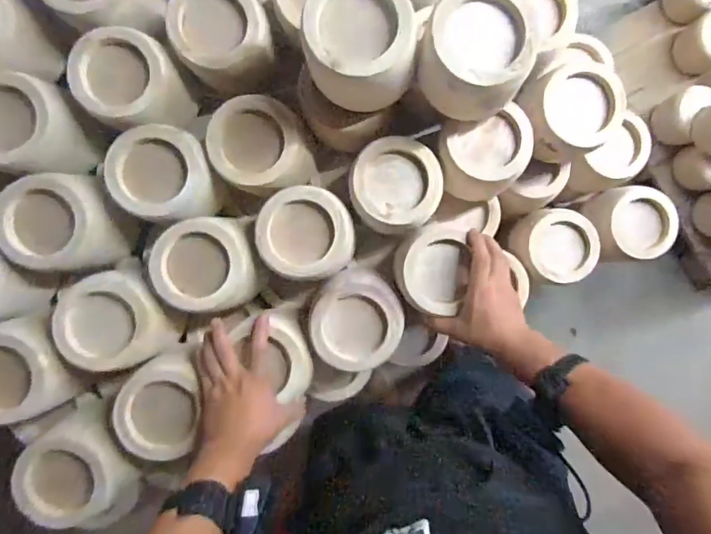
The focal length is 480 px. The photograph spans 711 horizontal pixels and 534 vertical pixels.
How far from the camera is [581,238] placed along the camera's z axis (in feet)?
2.436

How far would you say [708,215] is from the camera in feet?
3.590

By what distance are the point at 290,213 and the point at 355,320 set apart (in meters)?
0.170

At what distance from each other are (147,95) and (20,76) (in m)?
0.146

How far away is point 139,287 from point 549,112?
1.981 feet

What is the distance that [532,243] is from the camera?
750mm

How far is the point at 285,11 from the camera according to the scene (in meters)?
0.657

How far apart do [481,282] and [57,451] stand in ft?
1.980

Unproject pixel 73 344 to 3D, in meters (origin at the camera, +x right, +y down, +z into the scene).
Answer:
(-0.357, 0.097, 0.669)

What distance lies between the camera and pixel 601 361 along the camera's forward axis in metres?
1.648

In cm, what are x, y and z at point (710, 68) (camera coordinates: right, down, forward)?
(87.4, -48.7, 105.0)

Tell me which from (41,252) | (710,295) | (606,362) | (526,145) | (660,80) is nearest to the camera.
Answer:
(526,145)

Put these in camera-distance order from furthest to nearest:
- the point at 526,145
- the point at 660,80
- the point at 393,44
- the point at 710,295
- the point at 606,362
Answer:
the point at 606,362, the point at 710,295, the point at 660,80, the point at 526,145, the point at 393,44

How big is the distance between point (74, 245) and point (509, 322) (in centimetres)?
57.2

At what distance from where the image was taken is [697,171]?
1056 mm

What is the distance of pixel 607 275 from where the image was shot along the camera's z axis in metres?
1.522

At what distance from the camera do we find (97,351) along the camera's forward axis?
0.673 metres

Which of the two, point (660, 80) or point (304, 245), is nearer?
point (304, 245)

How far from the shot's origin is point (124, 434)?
2.177 feet

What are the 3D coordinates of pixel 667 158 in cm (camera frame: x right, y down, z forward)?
(80.5, -27.9, 112.7)

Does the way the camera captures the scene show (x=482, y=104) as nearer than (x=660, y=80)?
Yes

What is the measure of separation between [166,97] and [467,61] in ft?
1.385

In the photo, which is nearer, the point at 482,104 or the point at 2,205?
the point at 482,104
